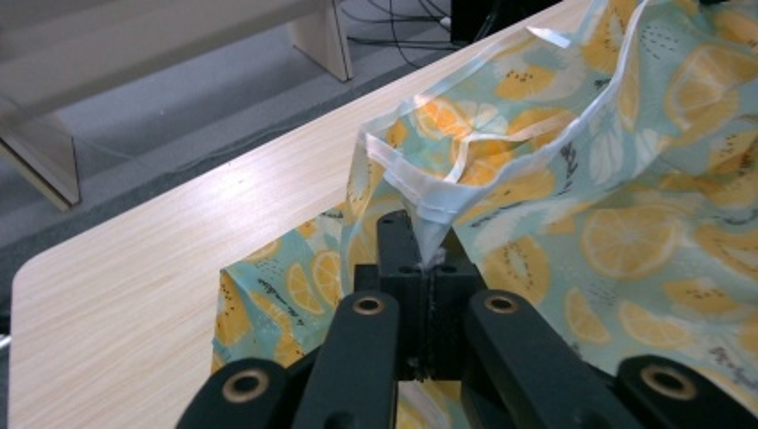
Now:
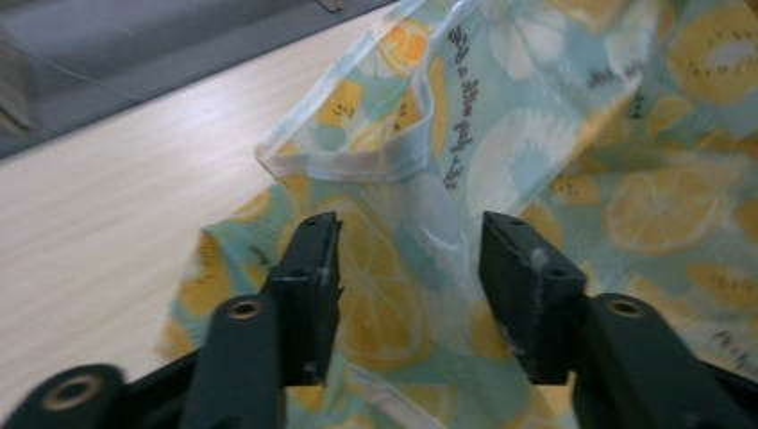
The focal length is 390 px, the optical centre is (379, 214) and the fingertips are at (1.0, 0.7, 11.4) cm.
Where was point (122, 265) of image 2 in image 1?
[177, 314]
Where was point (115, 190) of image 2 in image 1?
[169, 252]
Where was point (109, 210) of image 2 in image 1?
[165, 269]
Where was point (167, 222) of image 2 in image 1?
[212, 276]
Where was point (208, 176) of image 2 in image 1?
[245, 235]
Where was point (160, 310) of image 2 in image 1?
[209, 350]
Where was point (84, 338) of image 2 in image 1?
[148, 377]
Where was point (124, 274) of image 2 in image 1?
[178, 322]
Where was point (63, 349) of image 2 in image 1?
[133, 386]
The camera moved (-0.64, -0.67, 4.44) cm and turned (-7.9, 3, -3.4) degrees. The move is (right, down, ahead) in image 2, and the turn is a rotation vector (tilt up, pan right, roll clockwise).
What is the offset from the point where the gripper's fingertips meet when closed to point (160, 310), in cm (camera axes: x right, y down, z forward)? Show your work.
Same point in image 1: (209, 350)
Lens distortion: small
With the camera's turn undone = (209, 350) rotated by (7.9, -3, 3.4) degrees = (185, 284)
Parallax in y = 284 − 310 = -26 px
Pixels from centre = 284 − 214 = 70 px
Depth = (focal length × move down − pixels from centre × move ahead) ÷ parallax = (390 × (-0.67) − 70 × 4.44) ÷ (-26) = (-261.3 − 310.8) ÷ (-26) = -572.1 ÷ (-26) = 22.0 cm
Right of the camera = (x − centre x) × depth ÷ focal length = (160 − 379) × 22.0 ÷ 390 = -12.4 cm
Down from the camera = (y − centre y) × depth ÷ focal length = (310 − 214) × 22.0 ÷ 390 = 5.4 cm
Offset = (right, down, depth) − fingertips = (-12.4, 5.4, 22.0) − (1.0, 0.7, 11.4) = (-13.4, 4.7, 10.6) cm
Between the fingers? no
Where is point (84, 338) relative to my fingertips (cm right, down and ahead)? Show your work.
Same point in image 1: (148, 377)
Lens distortion: small
With the camera's turn undone = (148, 377) rotated by (7.9, -3, 3.4) degrees = (123, 307)
Parallax in x = 123 − 84 = 39 px
Pixels from centre = 123 − 379 = -256 px
Depth = (focal length × move right − pixels from centre × move ahead) ÷ parallax = (390 × (-0.64) − (-256) × 4.44) ÷ 39 = (-249.6 − (-1136.64)) ÷ 39 = 887.04 ÷ 39 = 22.7 cm
Right of the camera ≈ -17.3 cm
Down from the camera ≈ 7.3 cm
Offset = (right, down, depth) − fingertips = (-17.3, 7.3, 22.7) − (1.0, 0.7, 11.4) = (-18.3, 6.6, 11.3) cm
Between the fingers? no
